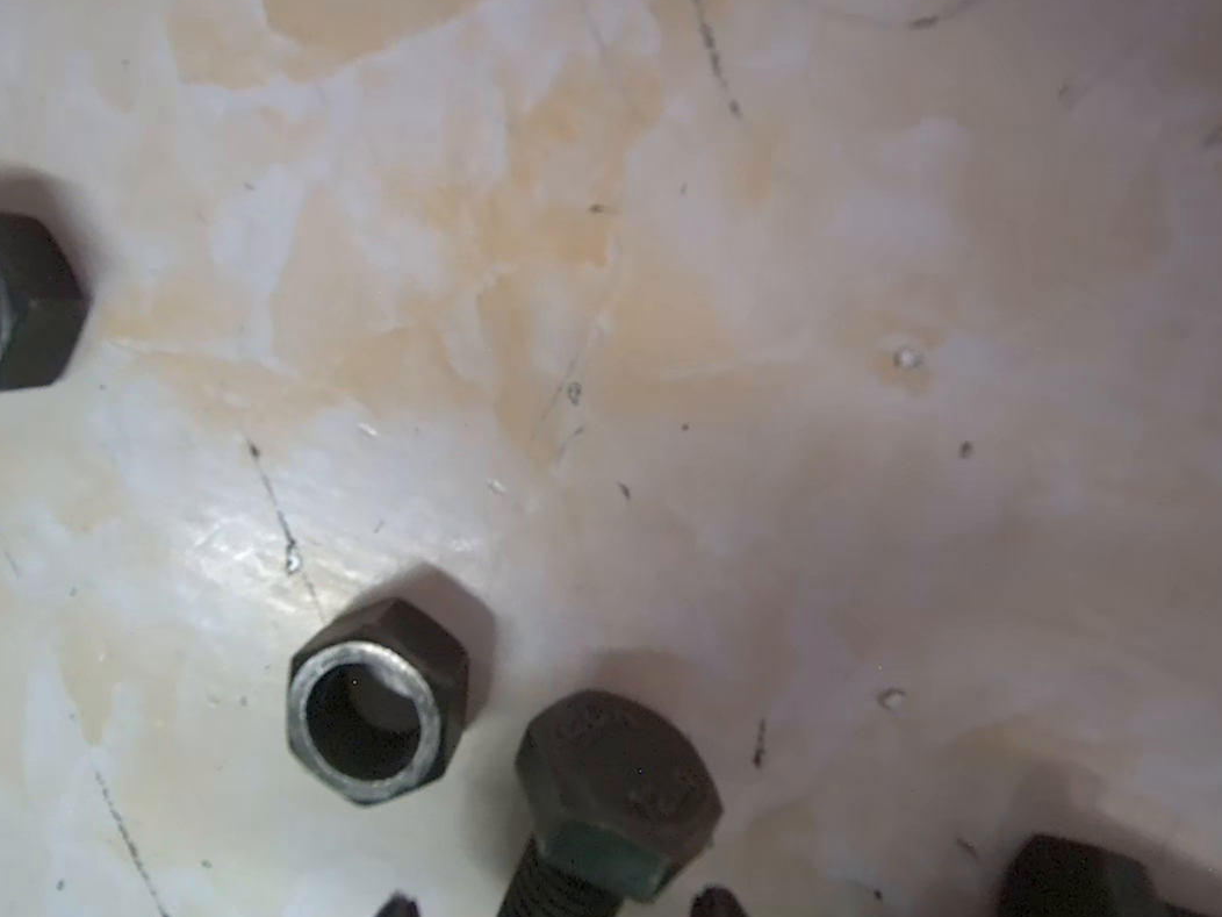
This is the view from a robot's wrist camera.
The maximum extent of the black screw is roughly 0.03 m.
